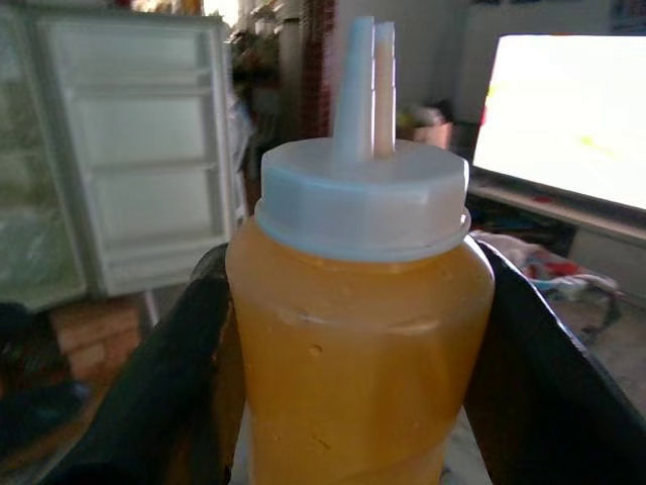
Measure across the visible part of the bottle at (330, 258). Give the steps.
Actual span ≈ 4.2 cm
Opposite edges: (227, 270), (472, 242)
Apparent span = √((472 - 227)² + (270 - 242)²) = 247 px
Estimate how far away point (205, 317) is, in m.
0.066
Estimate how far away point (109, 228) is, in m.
0.985
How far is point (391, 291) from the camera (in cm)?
6.1
